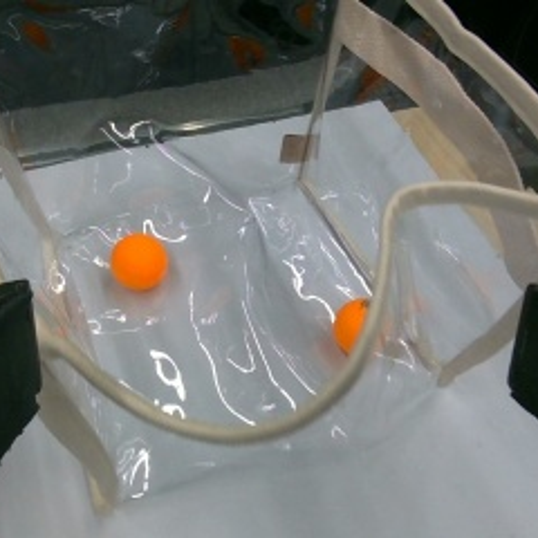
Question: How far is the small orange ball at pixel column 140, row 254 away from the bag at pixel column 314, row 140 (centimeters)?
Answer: That's roughly 16.1cm.

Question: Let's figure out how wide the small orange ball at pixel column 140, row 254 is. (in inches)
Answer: 1.5in

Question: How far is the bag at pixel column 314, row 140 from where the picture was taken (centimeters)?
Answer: Roughly 37.8cm from the viewpoint.

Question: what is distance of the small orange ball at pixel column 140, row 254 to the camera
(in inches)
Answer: I'd estimate 13.3in.

